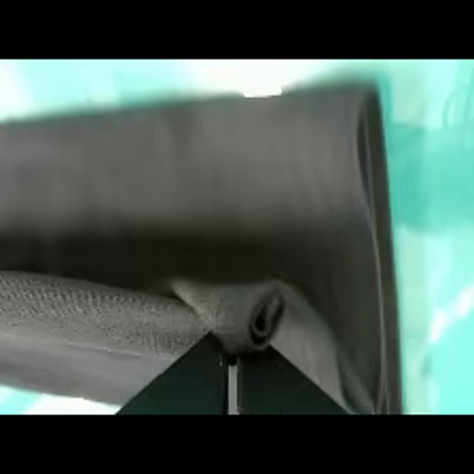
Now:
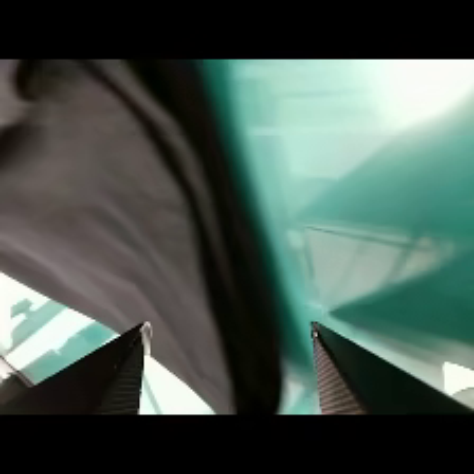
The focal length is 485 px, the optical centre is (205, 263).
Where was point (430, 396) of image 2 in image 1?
on the gripper
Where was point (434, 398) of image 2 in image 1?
on the gripper
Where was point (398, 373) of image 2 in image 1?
on the gripper
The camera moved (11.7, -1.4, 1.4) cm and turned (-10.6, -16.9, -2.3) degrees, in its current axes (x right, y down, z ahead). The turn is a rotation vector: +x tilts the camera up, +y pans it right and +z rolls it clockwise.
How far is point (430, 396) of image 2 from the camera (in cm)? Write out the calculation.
In image 1: it moves with the camera, so can't triangulate
Depth ≈ 11.2 cm
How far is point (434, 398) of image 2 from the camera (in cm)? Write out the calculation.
In image 1: it moves with the camera, so can't triangulate
Depth ≈ 11.2 cm
